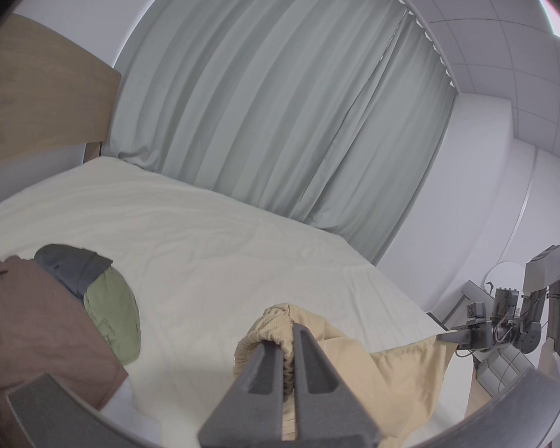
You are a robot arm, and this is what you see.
Operator: How far into the scene is the surface at (290, 260), counting from the camera (inches)?
Robot: 26.8
Operator: Can you tell how far the surface at (317, 115) is from the camera (inches)?
Robot: 43.3
Operator: How far into the scene is the surface at (403, 217), counting from the camera (inches)?
Robot: 71.1
Operator: Tell me the distance from the viewpoint to the surface at (340, 146). [inches]
Robot: 47.5
